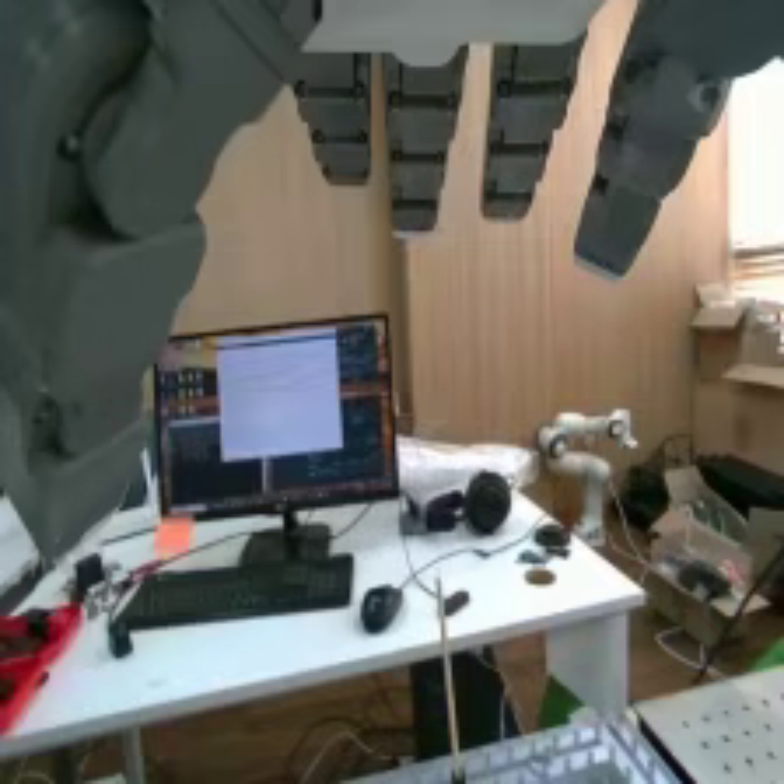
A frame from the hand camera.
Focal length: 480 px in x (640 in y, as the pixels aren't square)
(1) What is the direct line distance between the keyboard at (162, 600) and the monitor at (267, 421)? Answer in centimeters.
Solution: 34.2
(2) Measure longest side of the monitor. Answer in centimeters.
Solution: 53.7
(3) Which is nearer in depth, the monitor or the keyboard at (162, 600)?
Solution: keyboard
